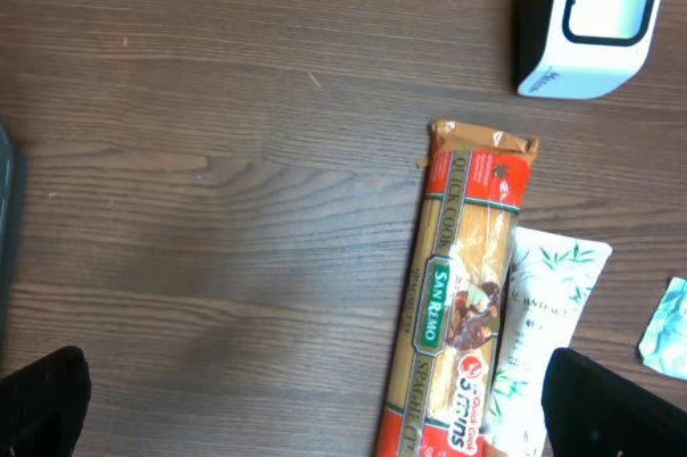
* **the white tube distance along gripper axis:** 23.9 cm.
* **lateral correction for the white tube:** Right.
